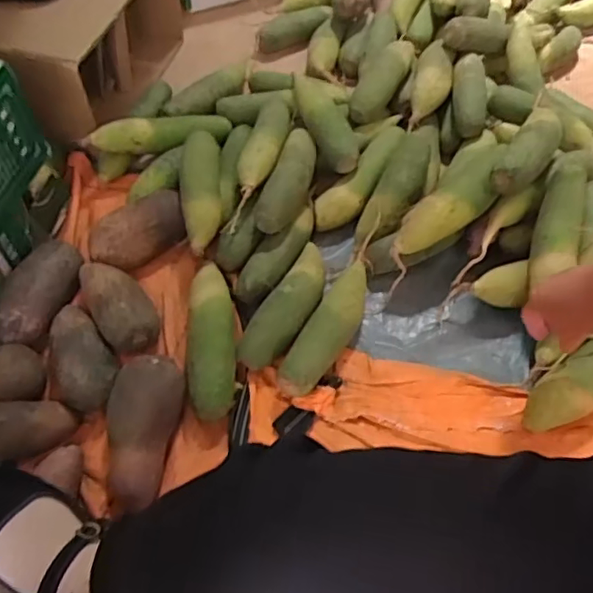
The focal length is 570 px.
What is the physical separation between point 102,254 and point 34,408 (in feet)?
0.747

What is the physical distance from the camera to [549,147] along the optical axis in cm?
76.0

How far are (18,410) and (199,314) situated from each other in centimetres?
22.3

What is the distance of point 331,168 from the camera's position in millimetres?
885

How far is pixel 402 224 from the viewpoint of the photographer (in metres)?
0.768

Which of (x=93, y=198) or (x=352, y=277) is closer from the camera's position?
(x=352, y=277)

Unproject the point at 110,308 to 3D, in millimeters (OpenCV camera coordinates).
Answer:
(-226, 15, 695)

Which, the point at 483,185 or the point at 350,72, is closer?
the point at 483,185

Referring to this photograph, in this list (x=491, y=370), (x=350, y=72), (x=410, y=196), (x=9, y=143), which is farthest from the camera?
(x=350, y=72)

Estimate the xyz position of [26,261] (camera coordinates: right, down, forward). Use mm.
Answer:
(-346, -45, 734)

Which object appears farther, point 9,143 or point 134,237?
point 134,237

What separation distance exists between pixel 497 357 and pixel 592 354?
11.0 centimetres

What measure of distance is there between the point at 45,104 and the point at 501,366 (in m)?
0.760

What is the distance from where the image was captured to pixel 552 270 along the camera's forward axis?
0.694 metres

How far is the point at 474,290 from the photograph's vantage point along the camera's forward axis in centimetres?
74.2

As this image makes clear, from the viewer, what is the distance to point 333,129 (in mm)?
860

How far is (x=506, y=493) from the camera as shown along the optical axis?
0.250m

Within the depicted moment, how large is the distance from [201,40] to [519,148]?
0.734 m

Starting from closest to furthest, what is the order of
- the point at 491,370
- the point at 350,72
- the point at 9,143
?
the point at 9,143 → the point at 491,370 → the point at 350,72

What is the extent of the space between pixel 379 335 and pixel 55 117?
598 mm

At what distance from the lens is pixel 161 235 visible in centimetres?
79.9

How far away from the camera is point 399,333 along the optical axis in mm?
759

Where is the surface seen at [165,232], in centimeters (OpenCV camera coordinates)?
(-18.4, -9.0, 80.1)
